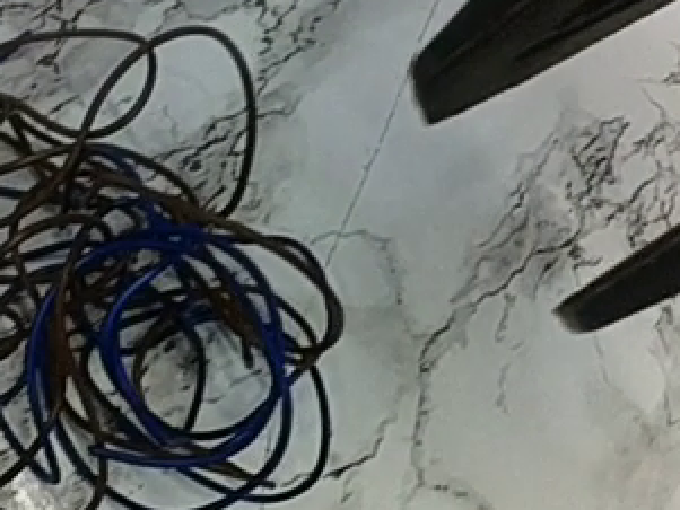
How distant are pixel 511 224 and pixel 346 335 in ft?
0.223

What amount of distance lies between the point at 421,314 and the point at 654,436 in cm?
9.4

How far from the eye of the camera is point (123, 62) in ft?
0.595

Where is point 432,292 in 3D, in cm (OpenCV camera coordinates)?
(2.5, 1.0, 20.4)

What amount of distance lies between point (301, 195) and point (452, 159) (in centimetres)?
5.2

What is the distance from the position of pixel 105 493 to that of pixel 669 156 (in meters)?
0.232

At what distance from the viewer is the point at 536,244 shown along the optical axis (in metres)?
0.227

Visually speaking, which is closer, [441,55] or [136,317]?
[441,55]

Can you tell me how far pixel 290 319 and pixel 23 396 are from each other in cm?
6.5

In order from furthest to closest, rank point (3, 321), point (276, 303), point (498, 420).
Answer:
point (498, 420) > point (276, 303) > point (3, 321)

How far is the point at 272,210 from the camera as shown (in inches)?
7.44

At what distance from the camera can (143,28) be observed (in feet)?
0.611

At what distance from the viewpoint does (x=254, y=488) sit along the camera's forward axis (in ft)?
0.542

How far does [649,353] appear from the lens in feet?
0.778

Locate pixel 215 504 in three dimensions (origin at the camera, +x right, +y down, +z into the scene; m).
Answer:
(-0.027, 0.054, 0.159)

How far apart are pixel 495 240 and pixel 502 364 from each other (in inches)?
1.45

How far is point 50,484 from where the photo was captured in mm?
147

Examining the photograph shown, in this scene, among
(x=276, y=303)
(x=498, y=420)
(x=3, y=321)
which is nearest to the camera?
(x=3, y=321)

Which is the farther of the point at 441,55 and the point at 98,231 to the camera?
the point at 98,231

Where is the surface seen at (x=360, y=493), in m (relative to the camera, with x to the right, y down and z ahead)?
(0.005, 0.057, 0.178)

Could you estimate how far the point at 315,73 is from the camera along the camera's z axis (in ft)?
0.681

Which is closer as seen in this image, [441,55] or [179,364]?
[441,55]

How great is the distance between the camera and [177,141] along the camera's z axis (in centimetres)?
18.2
